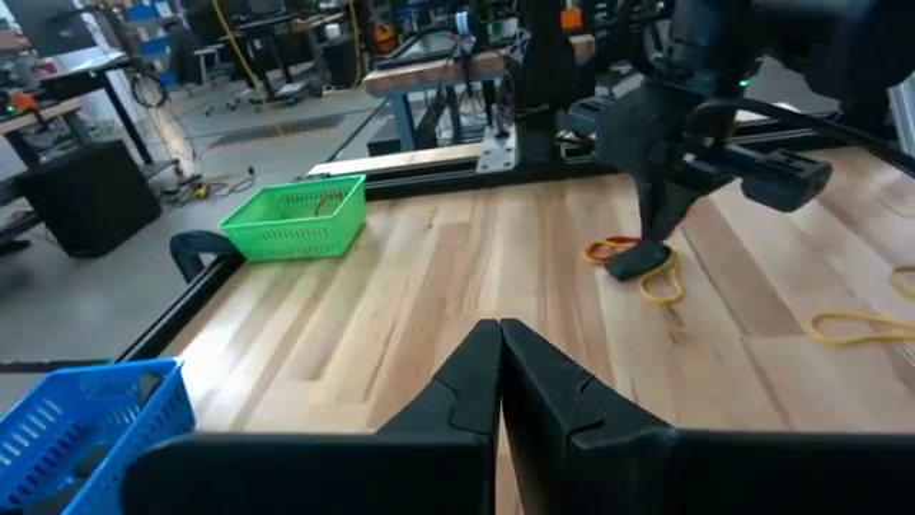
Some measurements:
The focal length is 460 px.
**To move the blue basket at x=80, y=412 farther from the middle of the picture, which way would it have to go, right or left?**
Left.

**To approach the blue basket at x=80, y=412, should a gripper at the image's centre head left or right in the picture?**
Left.

